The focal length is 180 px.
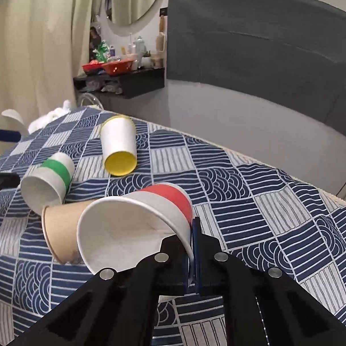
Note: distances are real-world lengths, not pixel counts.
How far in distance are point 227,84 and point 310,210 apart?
2.483ft

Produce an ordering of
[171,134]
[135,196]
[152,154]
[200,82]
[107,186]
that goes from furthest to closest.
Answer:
1. [200,82]
2. [171,134]
3. [152,154]
4. [107,186]
5. [135,196]

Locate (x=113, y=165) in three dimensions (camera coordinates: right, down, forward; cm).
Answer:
(-9.6, -1.1, 27.2)

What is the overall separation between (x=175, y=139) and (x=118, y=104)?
125.6 centimetres

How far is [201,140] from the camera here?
36.7 centimetres

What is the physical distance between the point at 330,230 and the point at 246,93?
74.4 centimetres

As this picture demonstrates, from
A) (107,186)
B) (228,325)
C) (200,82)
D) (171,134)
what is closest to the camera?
(228,325)

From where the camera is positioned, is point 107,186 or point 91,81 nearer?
point 107,186

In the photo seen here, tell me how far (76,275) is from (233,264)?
182 millimetres

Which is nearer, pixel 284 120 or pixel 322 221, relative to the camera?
pixel 322 221

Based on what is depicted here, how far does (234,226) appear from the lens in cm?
21.2

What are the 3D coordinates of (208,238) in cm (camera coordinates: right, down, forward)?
(2.0, 3.7, 9.4)

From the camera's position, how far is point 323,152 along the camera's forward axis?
24.05 inches

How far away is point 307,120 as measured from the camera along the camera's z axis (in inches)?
23.73

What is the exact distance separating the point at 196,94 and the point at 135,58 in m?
0.433

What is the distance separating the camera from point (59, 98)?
3.210ft

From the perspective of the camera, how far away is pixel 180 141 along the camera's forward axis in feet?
1.189

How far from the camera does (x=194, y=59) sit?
0.796m

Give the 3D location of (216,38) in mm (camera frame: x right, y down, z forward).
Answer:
(198, -661, 657)

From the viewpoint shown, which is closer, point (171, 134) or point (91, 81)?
point (171, 134)

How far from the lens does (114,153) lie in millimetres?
253

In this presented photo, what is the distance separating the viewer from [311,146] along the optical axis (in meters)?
0.649

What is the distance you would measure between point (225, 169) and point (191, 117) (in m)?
0.792
